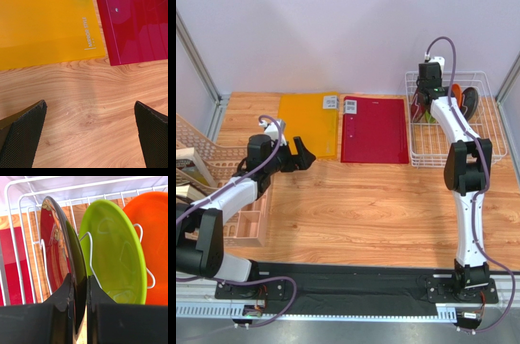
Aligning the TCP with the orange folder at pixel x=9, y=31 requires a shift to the left.
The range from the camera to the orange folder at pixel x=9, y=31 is 21.7 cm.
